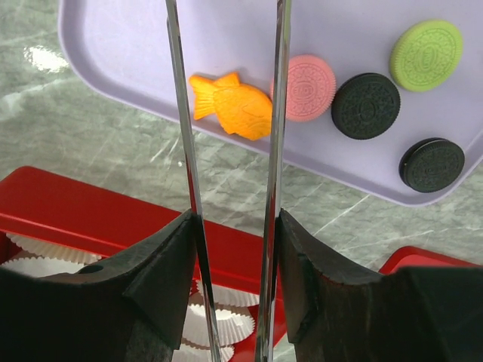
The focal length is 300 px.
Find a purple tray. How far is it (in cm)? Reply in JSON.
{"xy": [115, 39], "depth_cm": 18.5}
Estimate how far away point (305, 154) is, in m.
0.232
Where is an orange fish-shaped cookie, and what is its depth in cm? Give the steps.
Position in the image: (242, 107)
Opposite edges: (229, 74), (233, 133)
Span in pixels = √((233 − 229)² + (133 − 74)²) = 59 px
Physical span ≈ 3.9 cm
Depth = focal length × physical span / span in pixels = 300 × 3.9 / 59 = 19.8 cm
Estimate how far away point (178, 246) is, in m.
0.106
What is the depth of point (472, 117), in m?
0.223
